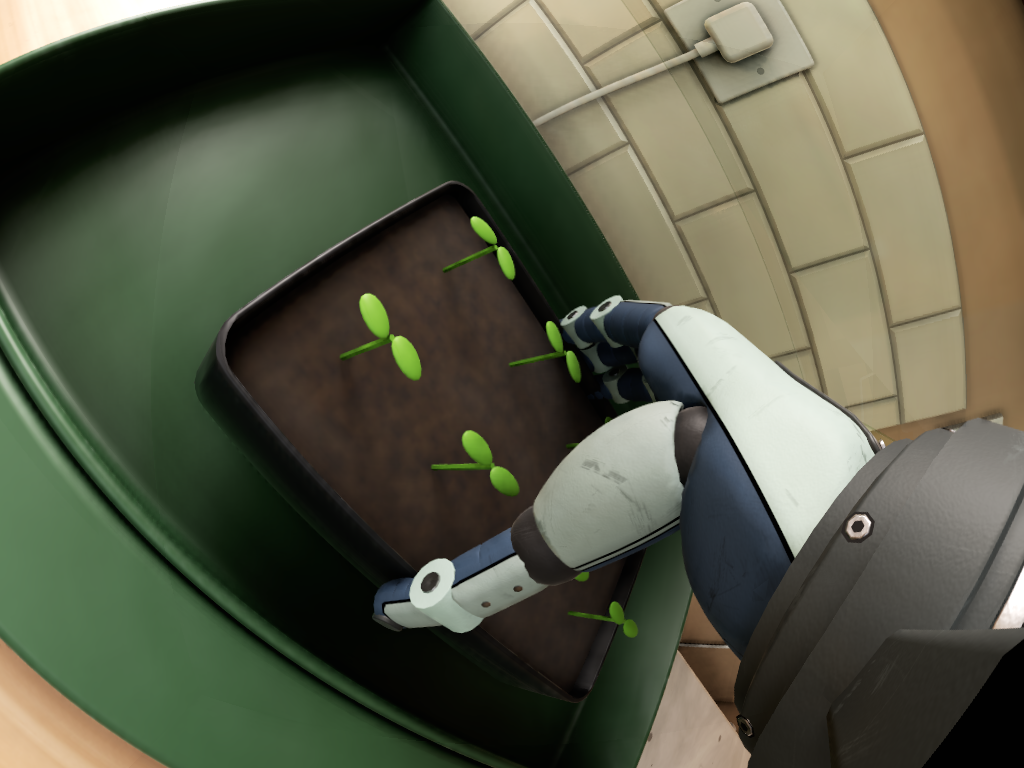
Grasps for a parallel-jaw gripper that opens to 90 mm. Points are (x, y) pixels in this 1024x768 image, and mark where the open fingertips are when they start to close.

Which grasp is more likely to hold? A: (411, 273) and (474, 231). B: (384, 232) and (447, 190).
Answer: A

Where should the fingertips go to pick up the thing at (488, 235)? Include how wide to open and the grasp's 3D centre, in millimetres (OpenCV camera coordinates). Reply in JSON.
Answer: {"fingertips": [[399, 295], [500, 244]], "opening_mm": 53, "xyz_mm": [-18, -38, 143]}

